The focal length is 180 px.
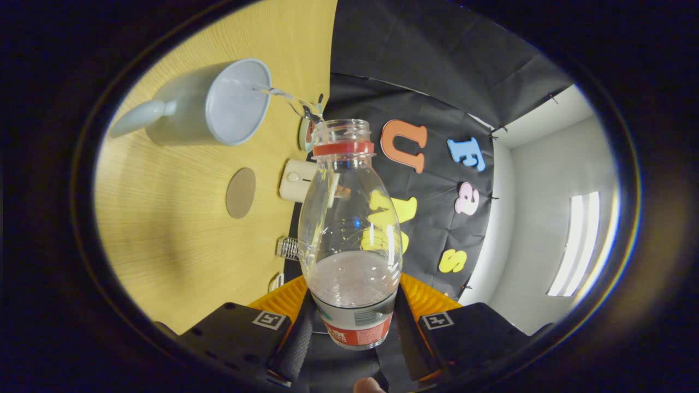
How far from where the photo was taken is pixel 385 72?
79.4cm

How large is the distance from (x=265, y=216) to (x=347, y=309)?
15.43 inches

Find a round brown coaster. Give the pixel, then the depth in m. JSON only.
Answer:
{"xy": [241, 192], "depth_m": 0.278}

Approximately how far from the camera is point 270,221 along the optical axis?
451 mm

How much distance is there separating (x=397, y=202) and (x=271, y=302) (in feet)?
2.978

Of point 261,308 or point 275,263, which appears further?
point 275,263

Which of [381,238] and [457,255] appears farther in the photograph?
[457,255]

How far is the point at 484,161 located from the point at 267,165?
61.42 inches

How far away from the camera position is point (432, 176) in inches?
40.07

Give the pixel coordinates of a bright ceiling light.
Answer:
(575, 240)

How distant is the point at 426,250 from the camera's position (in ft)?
3.365

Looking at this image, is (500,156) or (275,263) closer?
(275,263)

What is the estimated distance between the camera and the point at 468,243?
1.148 metres

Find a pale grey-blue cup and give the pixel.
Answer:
(219, 103)

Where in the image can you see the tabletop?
(163,219)

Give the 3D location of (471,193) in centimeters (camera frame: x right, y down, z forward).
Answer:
(86.4, -8.4, 113.2)

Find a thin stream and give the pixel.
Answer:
(294,102)

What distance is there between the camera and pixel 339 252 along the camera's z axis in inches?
3.39

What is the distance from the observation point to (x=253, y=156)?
293 millimetres

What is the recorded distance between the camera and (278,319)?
0.210 feet

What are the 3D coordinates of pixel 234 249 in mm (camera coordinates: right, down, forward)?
(-228, 101, 274)

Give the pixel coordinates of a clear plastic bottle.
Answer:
[349, 234]

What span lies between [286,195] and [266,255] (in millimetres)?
207
